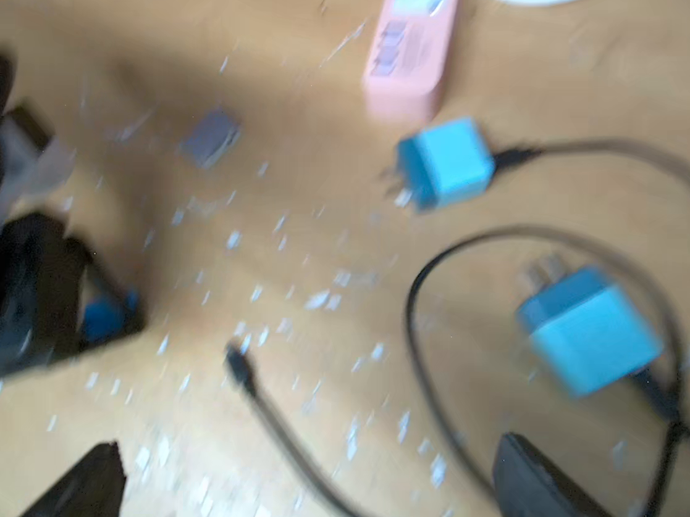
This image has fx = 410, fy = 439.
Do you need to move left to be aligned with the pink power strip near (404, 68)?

No.

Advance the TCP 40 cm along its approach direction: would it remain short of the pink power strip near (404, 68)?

No.

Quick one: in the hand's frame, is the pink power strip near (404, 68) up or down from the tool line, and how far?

5.3 cm up.

